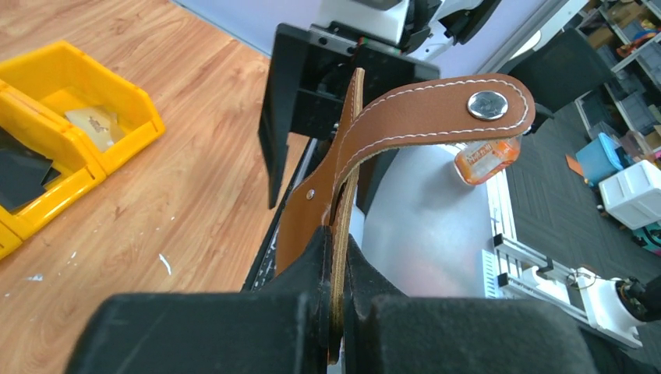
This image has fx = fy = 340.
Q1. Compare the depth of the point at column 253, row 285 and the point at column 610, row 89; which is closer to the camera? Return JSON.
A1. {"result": "point at column 253, row 285"}

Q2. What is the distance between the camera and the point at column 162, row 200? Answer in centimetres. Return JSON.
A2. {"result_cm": 50.9}

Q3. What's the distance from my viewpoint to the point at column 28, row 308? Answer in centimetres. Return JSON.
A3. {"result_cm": 37.5}

